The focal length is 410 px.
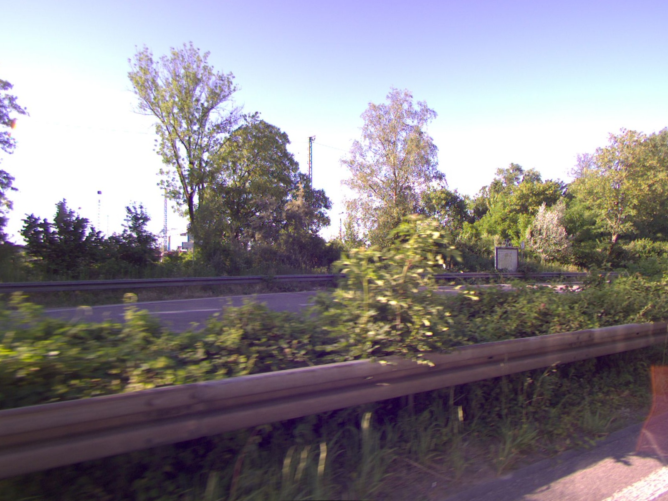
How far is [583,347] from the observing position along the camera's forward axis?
170 inches

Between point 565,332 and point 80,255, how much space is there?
1733 cm

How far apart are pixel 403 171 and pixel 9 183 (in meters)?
30.6

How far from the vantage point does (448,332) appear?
373cm

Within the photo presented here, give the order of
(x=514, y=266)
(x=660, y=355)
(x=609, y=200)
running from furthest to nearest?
(x=609, y=200) > (x=514, y=266) > (x=660, y=355)

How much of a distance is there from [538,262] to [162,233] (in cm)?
2854

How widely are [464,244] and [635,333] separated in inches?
1164

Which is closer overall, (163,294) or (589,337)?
(589,337)

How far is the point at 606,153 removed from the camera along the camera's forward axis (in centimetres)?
3635

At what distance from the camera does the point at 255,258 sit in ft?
74.7

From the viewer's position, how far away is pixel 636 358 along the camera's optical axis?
17.0 feet

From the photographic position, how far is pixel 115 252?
17.0 metres

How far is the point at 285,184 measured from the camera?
35724mm

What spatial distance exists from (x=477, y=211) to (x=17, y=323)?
54.9 m

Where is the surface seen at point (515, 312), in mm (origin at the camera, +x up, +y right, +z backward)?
(-642, 1963, -4449)

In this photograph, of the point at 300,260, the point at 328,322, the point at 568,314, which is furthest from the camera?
the point at 300,260

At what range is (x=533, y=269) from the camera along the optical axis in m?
30.8

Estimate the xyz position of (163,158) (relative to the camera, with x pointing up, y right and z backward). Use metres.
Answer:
(8.18, -15.84, -37.96)

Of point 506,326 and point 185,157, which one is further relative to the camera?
point 185,157

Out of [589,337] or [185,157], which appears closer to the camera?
[589,337]

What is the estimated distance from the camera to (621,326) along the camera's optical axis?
15.9 feet

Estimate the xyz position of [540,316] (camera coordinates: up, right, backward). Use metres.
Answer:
(-0.69, 2.24, -4.49)

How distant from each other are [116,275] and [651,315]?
16.7 m
